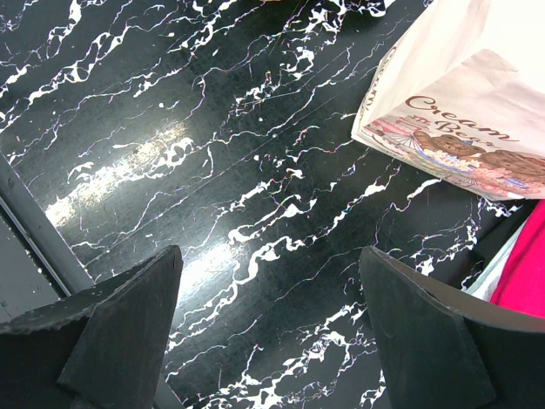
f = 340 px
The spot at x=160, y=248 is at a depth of 0.428m.
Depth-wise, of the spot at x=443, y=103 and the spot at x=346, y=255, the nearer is the spot at x=443, y=103.
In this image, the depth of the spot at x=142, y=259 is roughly 0.427m.
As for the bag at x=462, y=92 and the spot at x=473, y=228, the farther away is the spot at x=473, y=228.
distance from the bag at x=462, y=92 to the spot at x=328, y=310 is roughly 0.302m
